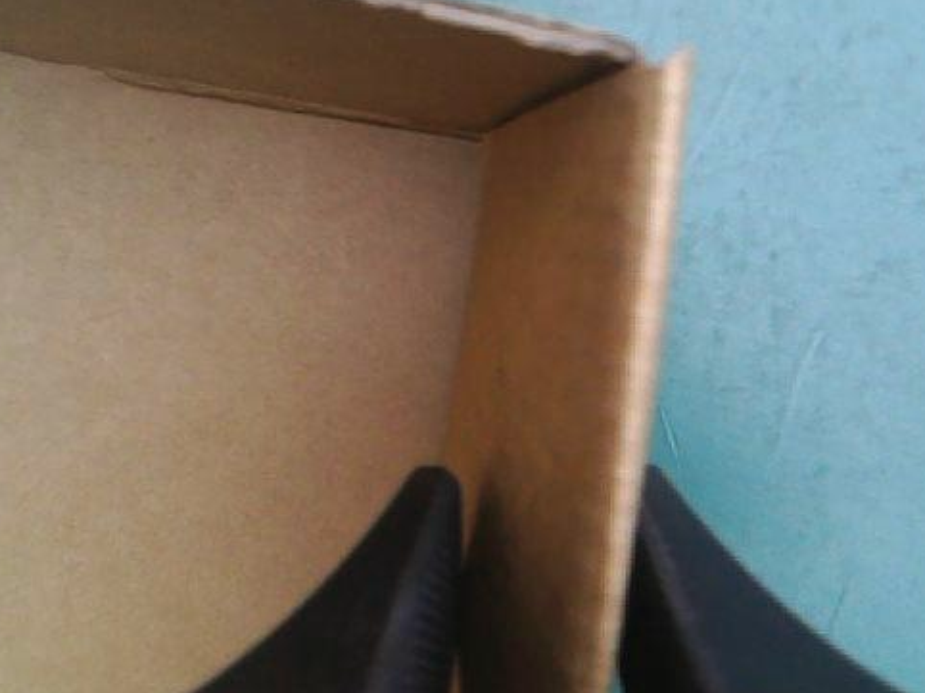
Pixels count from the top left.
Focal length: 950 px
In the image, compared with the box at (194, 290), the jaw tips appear lower.
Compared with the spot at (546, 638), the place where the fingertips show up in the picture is higher.
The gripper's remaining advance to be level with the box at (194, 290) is 5.9 cm.
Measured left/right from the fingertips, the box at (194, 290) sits 6.1 cm to the left.
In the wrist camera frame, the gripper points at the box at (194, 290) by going up.
